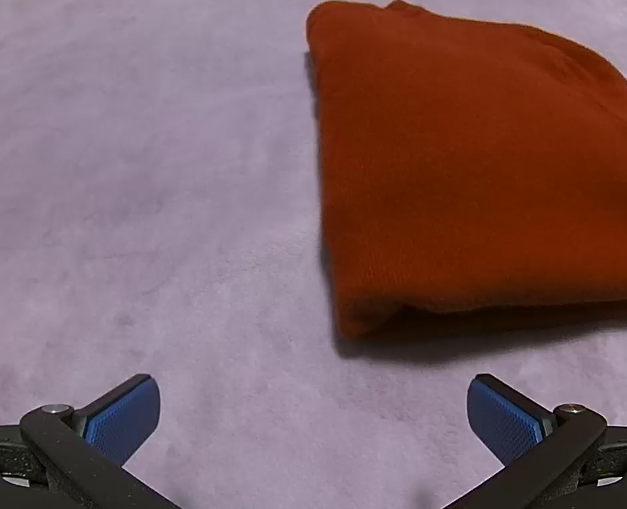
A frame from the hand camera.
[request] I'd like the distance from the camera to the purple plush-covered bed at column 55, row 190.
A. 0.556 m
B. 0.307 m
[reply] B.
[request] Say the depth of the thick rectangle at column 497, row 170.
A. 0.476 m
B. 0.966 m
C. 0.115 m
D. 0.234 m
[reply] D.
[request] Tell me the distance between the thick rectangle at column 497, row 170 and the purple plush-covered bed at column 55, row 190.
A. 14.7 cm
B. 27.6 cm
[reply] B.
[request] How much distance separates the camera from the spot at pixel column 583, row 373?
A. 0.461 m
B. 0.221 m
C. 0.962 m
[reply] B.
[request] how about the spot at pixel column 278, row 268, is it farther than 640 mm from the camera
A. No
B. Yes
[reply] A.
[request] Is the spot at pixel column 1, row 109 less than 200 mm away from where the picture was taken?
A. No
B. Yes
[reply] A.
